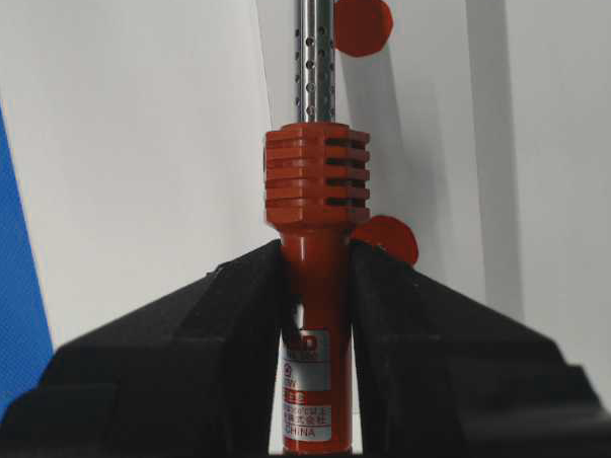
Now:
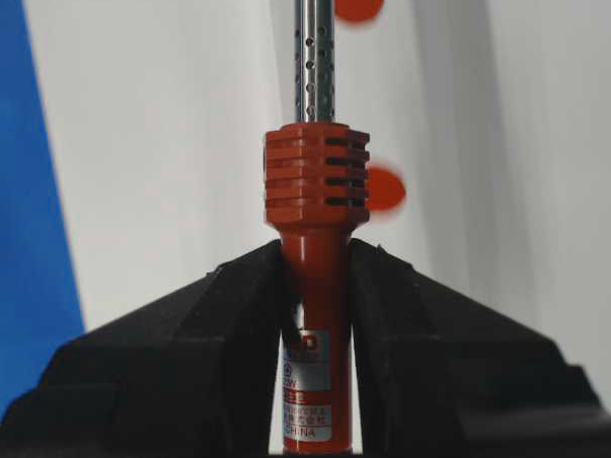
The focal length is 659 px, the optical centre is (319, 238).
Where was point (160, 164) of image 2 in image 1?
[132, 217]
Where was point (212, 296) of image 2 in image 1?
on the gripper
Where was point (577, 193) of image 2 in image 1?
[606, 251]
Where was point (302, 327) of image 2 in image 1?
moved
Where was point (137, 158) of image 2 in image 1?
[106, 211]
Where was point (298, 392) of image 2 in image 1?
moved
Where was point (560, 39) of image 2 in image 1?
[590, 75]
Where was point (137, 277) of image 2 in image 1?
hidden
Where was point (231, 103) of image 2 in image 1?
[210, 150]
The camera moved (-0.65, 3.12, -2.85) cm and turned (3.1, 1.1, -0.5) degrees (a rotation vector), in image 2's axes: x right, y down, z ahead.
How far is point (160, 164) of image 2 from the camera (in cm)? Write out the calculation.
Match in image 1: (132, 217)
Lens distortion: small
With the camera's turn undone = (132, 217) rotated by (-3.1, -1.1, 0.5) degrees = (118, 251)
Disparity in y = 251 − 164 = 87 px
Pixels from centre = 251 − 238 = 13 px
Depth = (focal length × move down − pixels from centre × move ahead) / disparity = (659 × 3.12 − 13 × (-2.85)) / 87 = (2056.08 − (-37.05)) / 87 = 2093.13 / 87 = 24.1 cm
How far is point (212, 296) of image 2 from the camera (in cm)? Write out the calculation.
Match in image 1: it moves with the camera, so can't triangulate
Depth ≈ 10.7 cm
